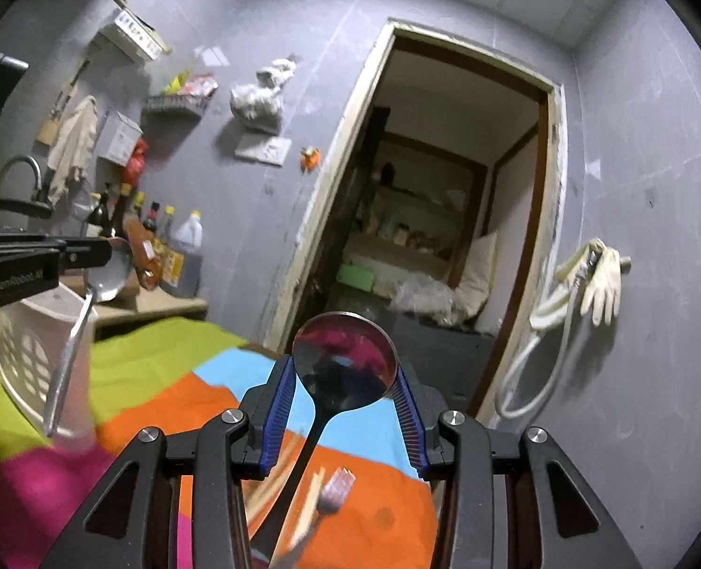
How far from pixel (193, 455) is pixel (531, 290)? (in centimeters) About 94 cm.
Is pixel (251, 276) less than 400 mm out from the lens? No.
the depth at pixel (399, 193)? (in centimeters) About 204 cm.
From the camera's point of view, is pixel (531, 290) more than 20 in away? Yes.
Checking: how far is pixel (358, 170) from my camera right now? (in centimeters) It's 156 cm away.
